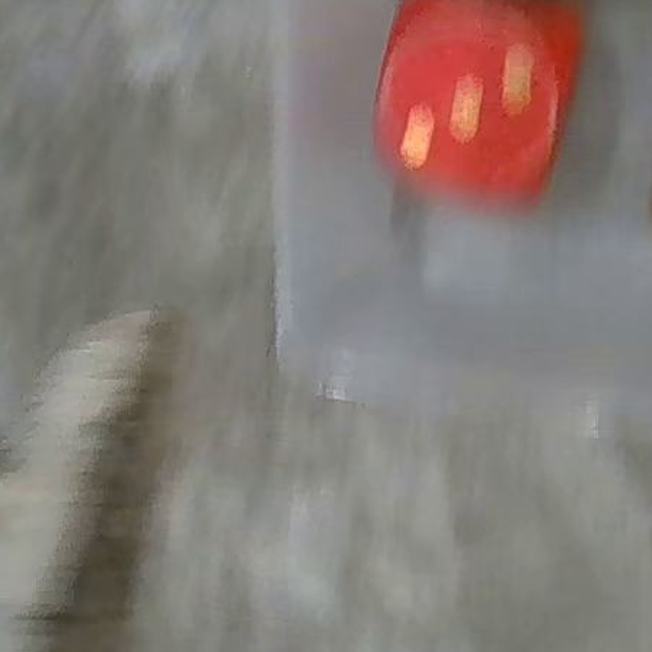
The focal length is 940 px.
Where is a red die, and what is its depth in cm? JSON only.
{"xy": [480, 63], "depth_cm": 24.5}
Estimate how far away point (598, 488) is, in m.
0.352
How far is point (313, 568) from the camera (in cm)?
41.1
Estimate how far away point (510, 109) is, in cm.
24.8
